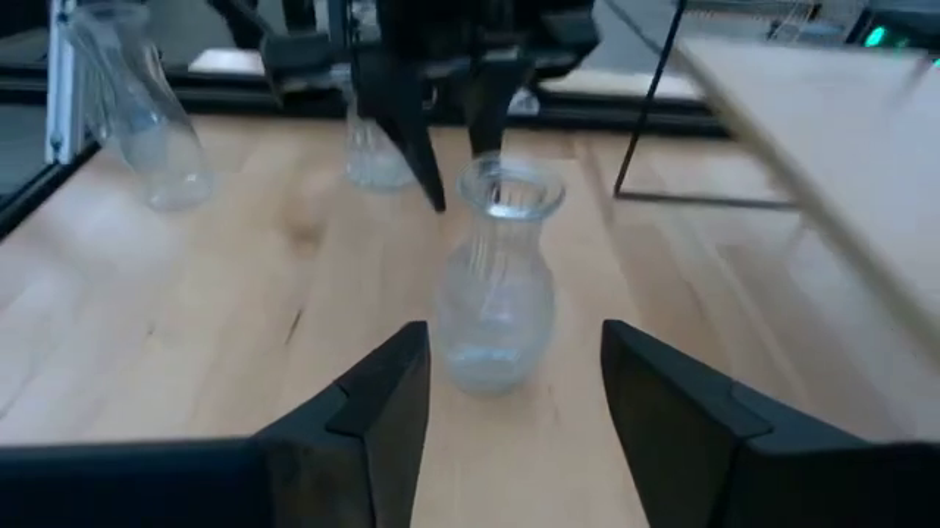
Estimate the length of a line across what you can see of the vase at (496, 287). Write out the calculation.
Real size: about 13.9 cm
Edge pixels: (489, 392), (506, 158)
Size in the image = sqrt((506 - 489)^2 + (392 - 158)^2) = 235 px
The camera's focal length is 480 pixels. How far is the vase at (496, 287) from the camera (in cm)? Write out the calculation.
Distance = focal length * real size / size in the image = 480 * 13.9 / 235 = 28.4 cm
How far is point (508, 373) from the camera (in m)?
0.278
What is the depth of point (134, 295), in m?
0.326
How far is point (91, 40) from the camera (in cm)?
35.9
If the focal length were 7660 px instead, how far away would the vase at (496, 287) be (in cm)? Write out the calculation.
Distance = focal length * real size / size in the image = 7660 * 13.9 / 235 = 453.1 cm
